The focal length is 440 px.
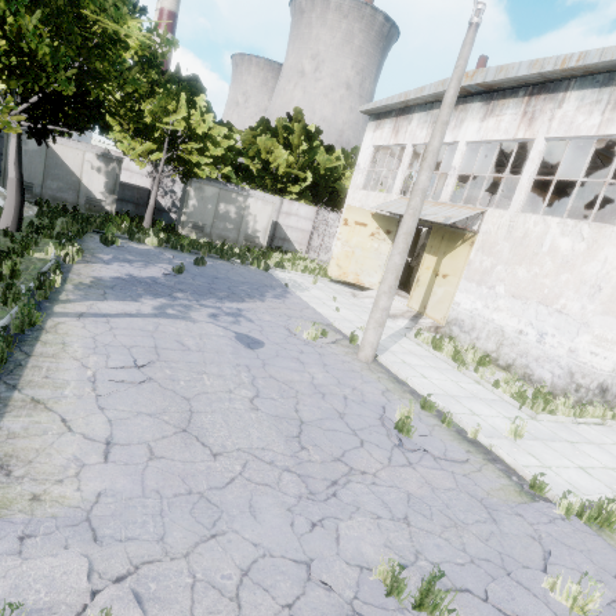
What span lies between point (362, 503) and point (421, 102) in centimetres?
2198

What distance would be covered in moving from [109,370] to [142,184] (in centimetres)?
2342

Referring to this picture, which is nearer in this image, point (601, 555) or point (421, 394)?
point (601, 555)

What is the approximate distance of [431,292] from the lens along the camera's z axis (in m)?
19.8

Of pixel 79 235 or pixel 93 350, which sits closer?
pixel 93 350

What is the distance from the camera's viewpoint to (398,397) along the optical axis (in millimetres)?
10293

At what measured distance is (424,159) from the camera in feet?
36.9

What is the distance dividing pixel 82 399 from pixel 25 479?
6.26ft

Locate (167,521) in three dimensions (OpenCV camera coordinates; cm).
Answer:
(-152, 231, 467)

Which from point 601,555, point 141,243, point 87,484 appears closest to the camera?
point 87,484

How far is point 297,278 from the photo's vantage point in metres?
23.1

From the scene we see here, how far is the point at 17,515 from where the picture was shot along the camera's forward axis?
4186 millimetres

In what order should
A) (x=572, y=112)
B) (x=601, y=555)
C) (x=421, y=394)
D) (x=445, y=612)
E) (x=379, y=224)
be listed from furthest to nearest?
1. (x=379, y=224)
2. (x=572, y=112)
3. (x=421, y=394)
4. (x=601, y=555)
5. (x=445, y=612)

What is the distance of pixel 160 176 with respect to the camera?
2424 centimetres

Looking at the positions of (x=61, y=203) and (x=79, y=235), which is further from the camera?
(x=61, y=203)

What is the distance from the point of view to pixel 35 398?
6166 millimetres

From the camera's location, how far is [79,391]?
6670mm

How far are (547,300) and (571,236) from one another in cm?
211

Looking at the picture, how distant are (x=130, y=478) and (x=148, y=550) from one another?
111cm

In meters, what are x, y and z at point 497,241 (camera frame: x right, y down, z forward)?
(7.14, -2.51, 16.99)

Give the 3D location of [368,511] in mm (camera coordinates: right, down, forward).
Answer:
(792, 2713, 5816)

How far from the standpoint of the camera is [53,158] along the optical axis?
74.3 feet

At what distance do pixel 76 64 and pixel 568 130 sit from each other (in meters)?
14.9
